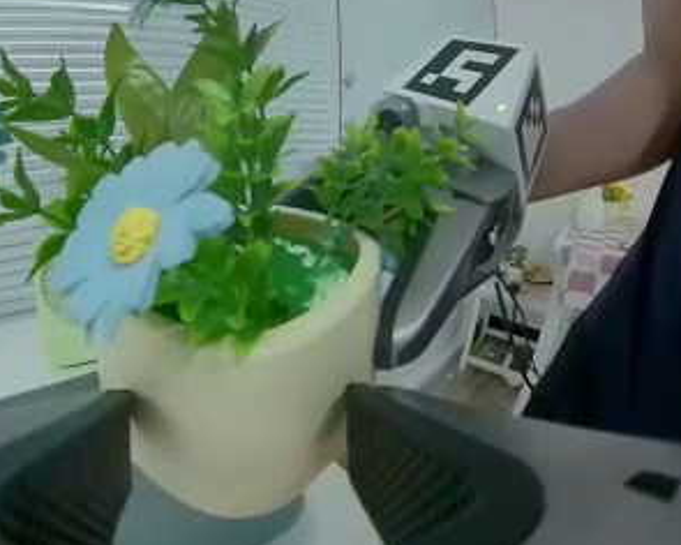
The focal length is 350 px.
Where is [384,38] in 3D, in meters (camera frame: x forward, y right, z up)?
(0.747, 0.134, 0.555)

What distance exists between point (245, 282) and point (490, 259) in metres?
0.156

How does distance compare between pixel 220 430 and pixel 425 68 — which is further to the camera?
pixel 425 68

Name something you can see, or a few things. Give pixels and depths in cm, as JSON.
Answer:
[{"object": "pot", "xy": [229, 409], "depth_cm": 7.9}]

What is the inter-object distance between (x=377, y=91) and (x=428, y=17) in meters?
0.362

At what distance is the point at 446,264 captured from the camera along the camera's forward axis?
0.144 metres

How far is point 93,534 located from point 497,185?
7.78 inches

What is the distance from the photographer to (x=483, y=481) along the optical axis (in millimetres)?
58

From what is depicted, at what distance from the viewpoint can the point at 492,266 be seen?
0.204 m

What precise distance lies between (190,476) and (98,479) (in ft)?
0.109

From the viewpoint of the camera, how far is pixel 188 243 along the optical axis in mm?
57

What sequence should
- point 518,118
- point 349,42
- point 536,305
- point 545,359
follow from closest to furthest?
point 518,118, point 349,42, point 545,359, point 536,305

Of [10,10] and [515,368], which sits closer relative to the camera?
[10,10]

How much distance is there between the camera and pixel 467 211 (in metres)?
0.160

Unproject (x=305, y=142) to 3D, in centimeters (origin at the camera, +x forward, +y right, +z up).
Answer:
(66.7, -6.2, 26.2)

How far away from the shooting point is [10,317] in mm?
359

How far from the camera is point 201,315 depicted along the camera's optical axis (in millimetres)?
72

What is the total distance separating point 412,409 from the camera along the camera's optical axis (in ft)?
0.258
